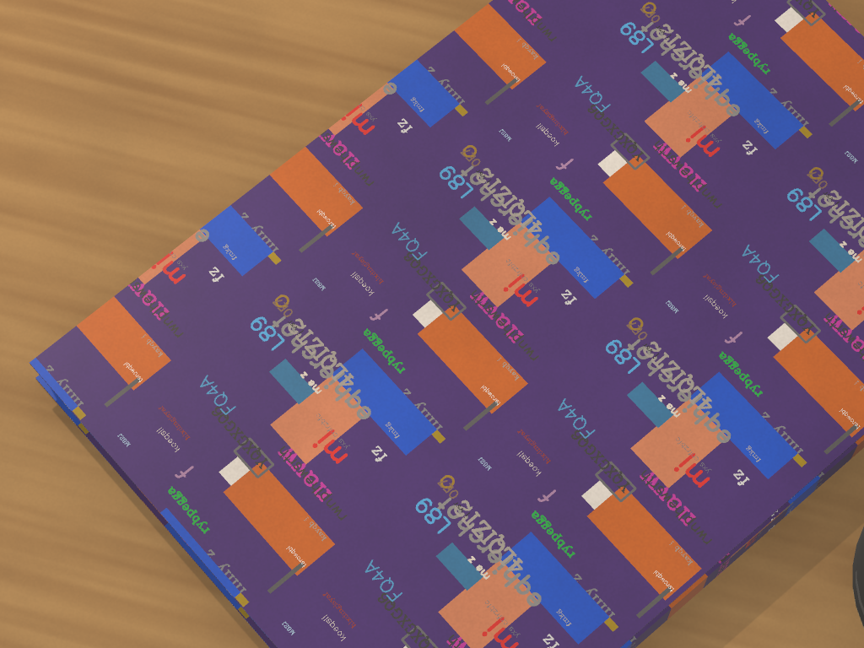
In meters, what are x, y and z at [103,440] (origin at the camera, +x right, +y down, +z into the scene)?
(-0.089, 0.031, 0.703)

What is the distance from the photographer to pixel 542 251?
72.3 centimetres

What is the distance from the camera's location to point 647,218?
72.7cm

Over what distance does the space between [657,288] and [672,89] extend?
0.061 metres

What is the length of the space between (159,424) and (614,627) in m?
0.134

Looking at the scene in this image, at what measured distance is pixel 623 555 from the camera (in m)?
0.692

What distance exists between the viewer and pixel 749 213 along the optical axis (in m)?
0.727

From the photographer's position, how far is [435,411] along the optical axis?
70.6 centimetres

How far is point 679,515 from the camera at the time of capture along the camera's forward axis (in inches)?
27.41

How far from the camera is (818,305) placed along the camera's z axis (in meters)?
0.718

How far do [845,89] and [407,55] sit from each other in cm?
12.6

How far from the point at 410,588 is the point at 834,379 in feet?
0.425

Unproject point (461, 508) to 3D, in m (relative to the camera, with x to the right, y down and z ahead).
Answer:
(0.008, 0.049, 0.697)

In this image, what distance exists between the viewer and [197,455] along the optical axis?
70.1 centimetres

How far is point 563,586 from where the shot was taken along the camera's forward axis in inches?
27.13

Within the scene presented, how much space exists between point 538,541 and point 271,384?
0.277 feet

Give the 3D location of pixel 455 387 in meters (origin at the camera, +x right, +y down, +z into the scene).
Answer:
(0.006, 0.017, 0.709)

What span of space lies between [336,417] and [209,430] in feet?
0.113
